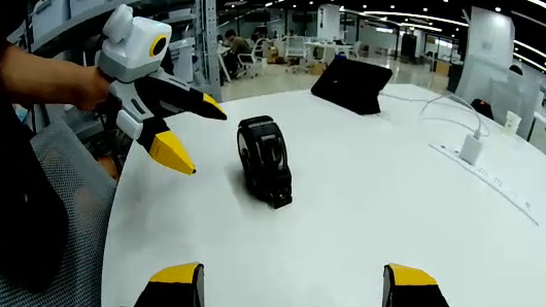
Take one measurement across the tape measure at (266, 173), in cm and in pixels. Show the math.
Physical span ~ 10.9 cm
Edges: (255, 117), (273, 206)
Span in the image = sqrt((273 - 255)**2 + (206 - 117)**2) = 91 px
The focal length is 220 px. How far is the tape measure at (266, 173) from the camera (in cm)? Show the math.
Depth = focal length * physical span / span in the image = 220 * 10.9 / 91 = 26.4 cm
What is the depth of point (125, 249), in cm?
17.7
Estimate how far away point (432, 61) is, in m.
4.38
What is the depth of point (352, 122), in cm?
47.8
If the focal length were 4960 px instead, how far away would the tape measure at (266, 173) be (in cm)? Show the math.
Depth = focal length * physical span / span in the image = 4960 * 10.9 / 91 = 594.1 cm
